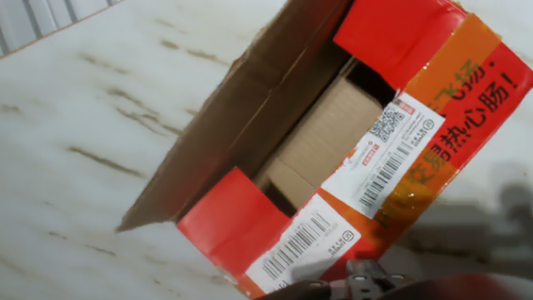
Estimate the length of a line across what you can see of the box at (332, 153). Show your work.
Actual size ≈ 14.4 cm
Opposite edges: (233, 66), (411, 224)
Apparent size = √((411 − 233)² + (224 − 66)²) = 238 px
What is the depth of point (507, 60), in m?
0.241
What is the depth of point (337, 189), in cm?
26.4
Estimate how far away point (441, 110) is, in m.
0.250
